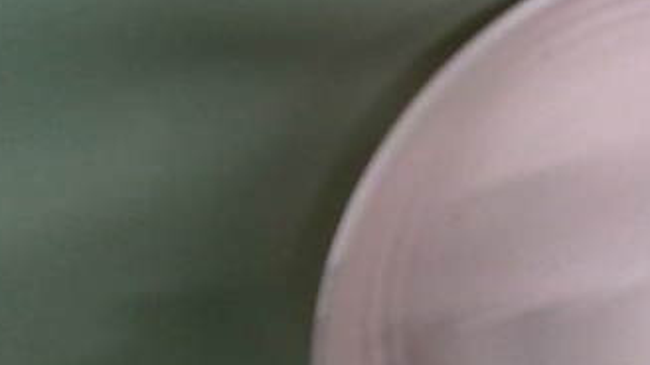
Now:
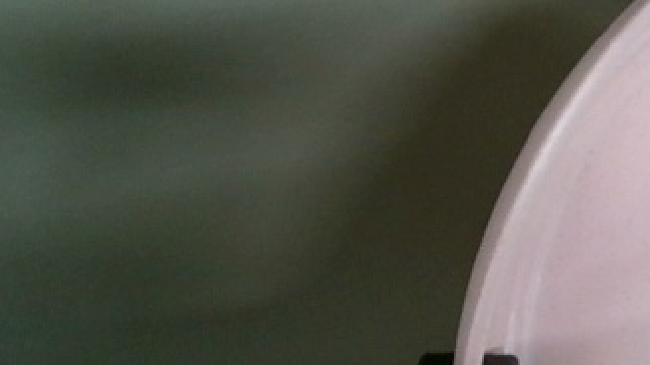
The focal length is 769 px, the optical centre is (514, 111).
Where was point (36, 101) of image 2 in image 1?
[275, 36]
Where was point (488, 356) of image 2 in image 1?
on the gripper
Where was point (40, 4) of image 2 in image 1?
out of view
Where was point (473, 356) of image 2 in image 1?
moved
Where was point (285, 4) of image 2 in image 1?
out of view
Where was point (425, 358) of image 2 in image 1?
on the gripper
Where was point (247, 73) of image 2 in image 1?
out of view
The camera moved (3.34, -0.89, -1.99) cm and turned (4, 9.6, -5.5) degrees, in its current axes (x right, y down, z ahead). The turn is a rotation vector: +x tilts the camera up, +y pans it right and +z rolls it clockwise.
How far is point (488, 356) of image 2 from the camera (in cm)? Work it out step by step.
Match in image 1: it moves with the camera, so can't triangulate
Depth ≈ 16.1 cm
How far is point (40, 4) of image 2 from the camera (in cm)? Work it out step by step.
Match in image 1: out of view, so can't triangulate
Depth ≈ 17.3 cm
